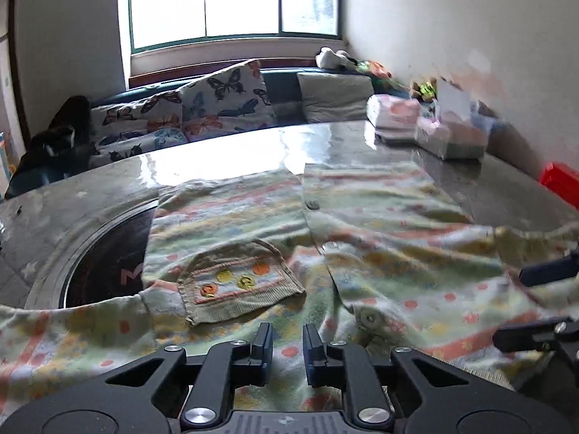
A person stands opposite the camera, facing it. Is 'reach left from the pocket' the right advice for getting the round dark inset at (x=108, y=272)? no
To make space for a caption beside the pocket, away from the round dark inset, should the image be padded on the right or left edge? right
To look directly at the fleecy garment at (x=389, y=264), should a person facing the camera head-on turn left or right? left
